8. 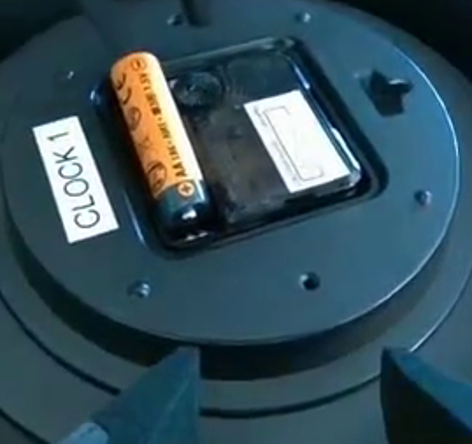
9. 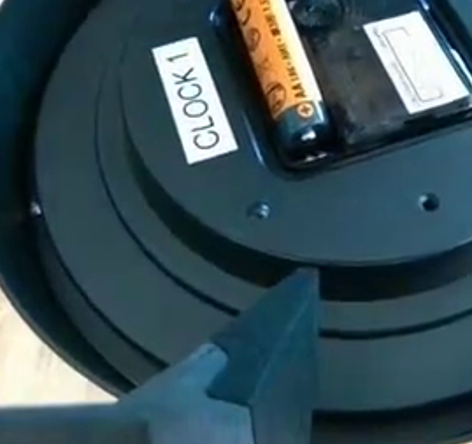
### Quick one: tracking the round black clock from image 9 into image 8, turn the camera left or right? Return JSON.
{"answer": "left"}

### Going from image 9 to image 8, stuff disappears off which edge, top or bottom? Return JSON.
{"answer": "bottom"}

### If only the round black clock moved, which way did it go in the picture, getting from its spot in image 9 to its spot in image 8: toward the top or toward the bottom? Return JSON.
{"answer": "toward the bottom"}

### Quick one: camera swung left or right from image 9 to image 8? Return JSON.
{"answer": "right"}

